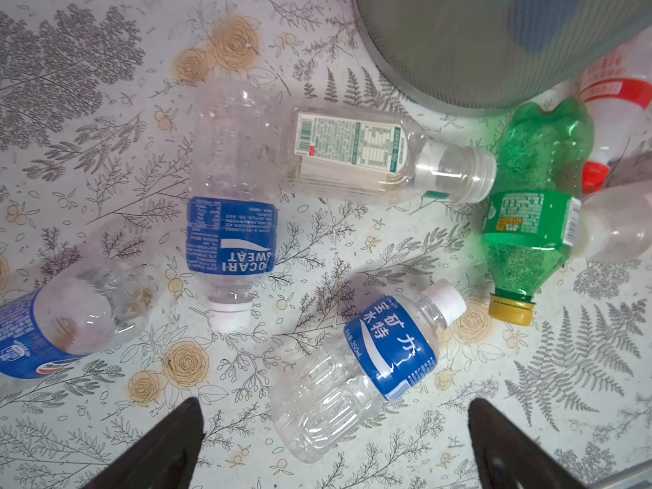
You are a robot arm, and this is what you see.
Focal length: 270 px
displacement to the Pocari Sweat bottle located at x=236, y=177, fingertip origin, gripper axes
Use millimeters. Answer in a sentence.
The fingertips need to go 66 millimetres to the left, 50 millimetres up and 127 millimetres forward.
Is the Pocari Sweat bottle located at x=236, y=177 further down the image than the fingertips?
No.
